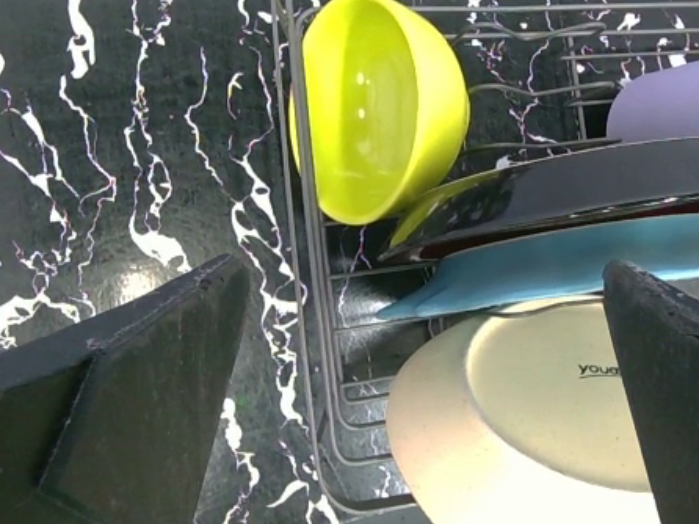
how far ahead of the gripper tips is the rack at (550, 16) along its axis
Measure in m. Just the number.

0.280

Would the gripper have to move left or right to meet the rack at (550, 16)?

right

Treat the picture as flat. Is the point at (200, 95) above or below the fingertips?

above

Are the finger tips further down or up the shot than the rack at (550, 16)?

down

